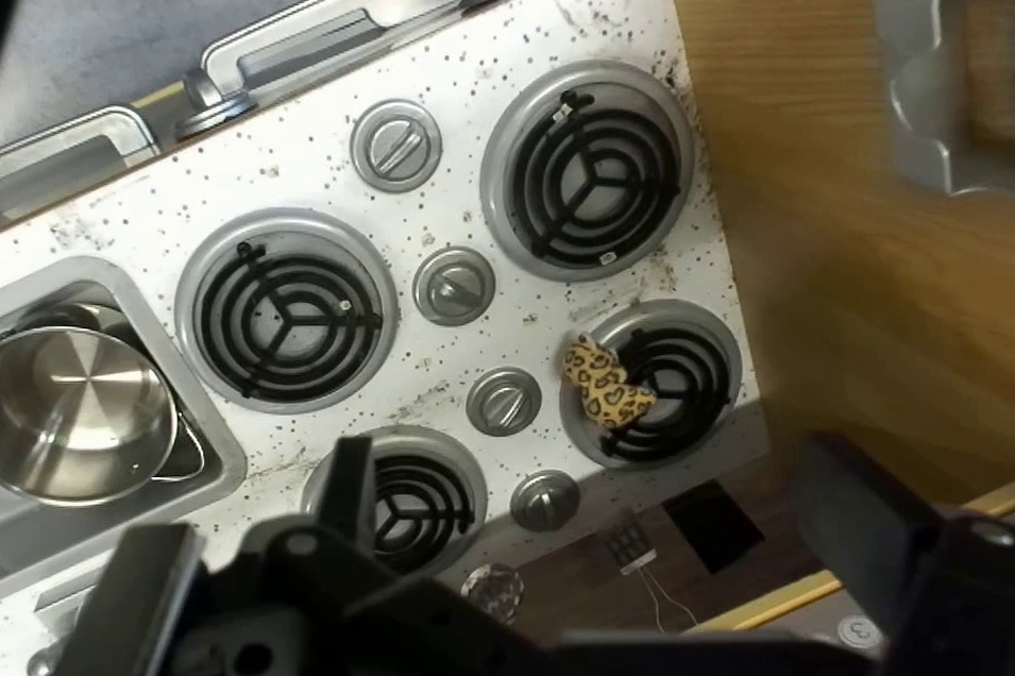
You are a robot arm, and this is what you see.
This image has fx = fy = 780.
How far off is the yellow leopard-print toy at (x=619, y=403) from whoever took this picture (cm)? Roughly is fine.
Approximately 49 centimetres.
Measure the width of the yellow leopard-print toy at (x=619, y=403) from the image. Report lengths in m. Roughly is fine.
Approximately 0.03 metres.
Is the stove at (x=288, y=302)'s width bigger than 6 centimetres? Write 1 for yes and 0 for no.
1
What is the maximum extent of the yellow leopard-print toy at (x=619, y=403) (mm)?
Approximately 61 millimetres.
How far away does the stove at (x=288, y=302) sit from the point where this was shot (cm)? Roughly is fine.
Approximately 47 centimetres.
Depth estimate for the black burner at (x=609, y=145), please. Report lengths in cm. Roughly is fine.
Approximately 46 centimetres.
